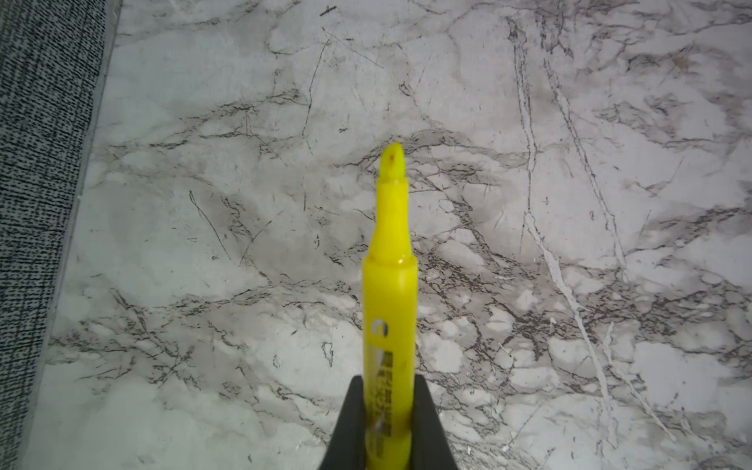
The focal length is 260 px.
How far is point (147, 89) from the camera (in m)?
0.21
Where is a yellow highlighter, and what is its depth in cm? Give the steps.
Pixel: (395, 394)
Opposite edges: (363, 306), (416, 306)
Span in pixels = 416 - 363 = 53 px
Real span ≈ 1.3 cm
Depth = focal length * real span / span in pixels = 260 * 1.3 / 53 = 6.4 cm
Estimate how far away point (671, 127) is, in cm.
19.9
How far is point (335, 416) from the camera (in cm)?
18.2
